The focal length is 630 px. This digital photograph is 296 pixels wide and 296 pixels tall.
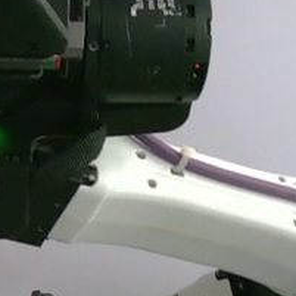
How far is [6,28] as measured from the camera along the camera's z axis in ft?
0.536

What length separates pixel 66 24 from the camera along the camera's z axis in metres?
0.188

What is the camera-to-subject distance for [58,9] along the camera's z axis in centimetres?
18.4

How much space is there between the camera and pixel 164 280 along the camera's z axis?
2.768 feet

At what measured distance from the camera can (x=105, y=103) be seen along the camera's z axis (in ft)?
0.973

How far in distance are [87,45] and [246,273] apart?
0.199 metres

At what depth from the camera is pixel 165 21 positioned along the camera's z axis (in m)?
0.281

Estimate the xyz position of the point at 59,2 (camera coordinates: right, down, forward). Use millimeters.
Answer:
(-26, -42, 184)

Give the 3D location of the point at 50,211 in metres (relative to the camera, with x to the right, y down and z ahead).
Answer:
(-0.051, 0.033, 0.330)

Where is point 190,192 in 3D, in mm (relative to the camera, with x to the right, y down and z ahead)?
(22, 25, 367)

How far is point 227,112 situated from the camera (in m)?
0.820

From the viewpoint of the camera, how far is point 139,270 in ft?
2.764

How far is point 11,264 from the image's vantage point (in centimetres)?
84.5
